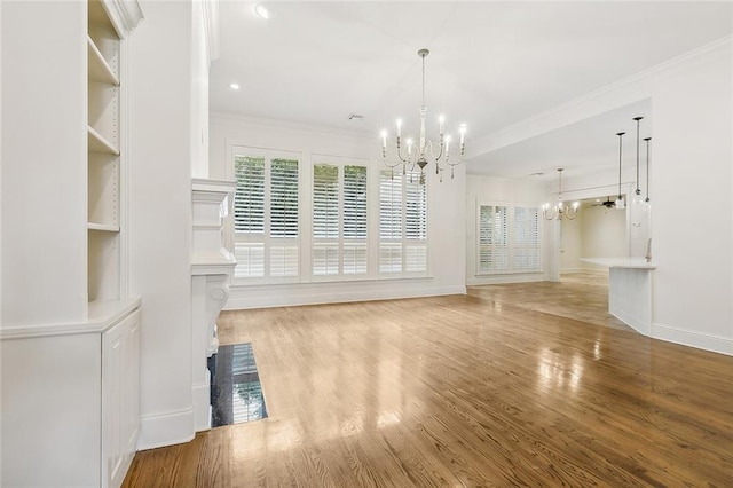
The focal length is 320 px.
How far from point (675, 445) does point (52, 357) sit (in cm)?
293

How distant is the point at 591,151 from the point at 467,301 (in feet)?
12.6

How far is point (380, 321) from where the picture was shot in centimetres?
448

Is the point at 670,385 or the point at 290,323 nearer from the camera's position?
the point at 670,385

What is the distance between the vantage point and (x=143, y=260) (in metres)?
1.66

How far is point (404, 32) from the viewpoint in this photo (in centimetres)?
310

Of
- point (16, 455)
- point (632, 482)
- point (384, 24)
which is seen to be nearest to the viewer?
point (16, 455)

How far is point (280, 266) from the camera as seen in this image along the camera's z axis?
17.7 ft

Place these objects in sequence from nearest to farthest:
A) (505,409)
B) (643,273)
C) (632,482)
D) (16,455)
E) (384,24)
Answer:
(16,455) → (632,482) → (505,409) → (384,24) → (643,273)

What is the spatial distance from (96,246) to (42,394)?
2.40ft

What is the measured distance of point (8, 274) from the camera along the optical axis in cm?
114

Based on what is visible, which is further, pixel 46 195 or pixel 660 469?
pixel 660 469

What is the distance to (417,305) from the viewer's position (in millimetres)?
5641

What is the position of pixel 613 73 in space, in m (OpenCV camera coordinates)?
(2.98, -2.05, 3.85)

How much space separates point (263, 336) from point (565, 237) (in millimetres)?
13053

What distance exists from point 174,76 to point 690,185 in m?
4.89

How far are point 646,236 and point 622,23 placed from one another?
636cm

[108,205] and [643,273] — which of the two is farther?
[643,273]

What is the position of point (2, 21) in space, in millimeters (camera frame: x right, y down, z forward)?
(-1284, -786, 1126)

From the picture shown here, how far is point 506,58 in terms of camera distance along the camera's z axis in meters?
3.53

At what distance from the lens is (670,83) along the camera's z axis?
3.63m

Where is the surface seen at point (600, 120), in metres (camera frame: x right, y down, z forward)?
(3.38, -1.78, 4.60)

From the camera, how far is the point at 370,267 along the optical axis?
606cm
